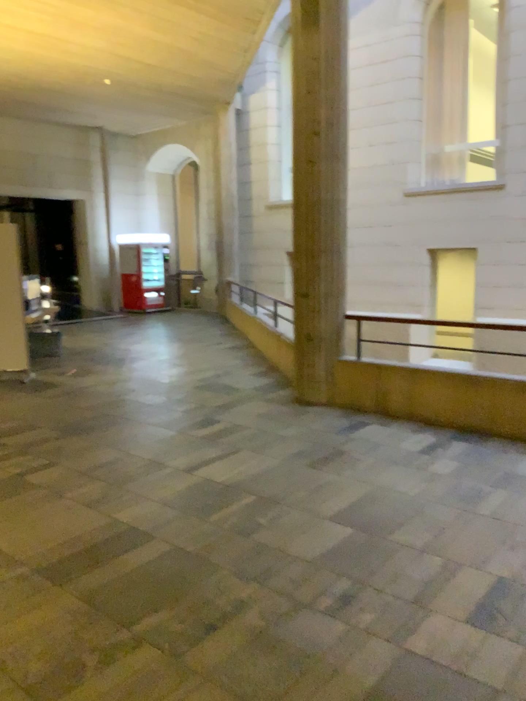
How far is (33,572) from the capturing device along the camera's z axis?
2.87 metres

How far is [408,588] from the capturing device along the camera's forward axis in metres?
2.69

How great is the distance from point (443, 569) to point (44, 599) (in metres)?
1.87

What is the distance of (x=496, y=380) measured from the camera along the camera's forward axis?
4875mm

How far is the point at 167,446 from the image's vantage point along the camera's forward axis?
4668mm

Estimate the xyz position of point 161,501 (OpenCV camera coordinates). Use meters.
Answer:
(-0.63, 0.99, 3.68)

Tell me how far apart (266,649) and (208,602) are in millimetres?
401

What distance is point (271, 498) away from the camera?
3.70m

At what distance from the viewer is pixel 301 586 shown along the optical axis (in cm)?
273

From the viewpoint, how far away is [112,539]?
319cm

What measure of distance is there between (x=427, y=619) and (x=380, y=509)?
106 cm

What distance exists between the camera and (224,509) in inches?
140

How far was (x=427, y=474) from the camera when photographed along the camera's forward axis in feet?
13.2

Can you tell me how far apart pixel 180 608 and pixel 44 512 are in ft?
4.51

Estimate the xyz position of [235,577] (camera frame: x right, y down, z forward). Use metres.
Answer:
(-0.13, 1.13, 2.81)

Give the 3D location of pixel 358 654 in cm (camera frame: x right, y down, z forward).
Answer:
(37, 120, 225)
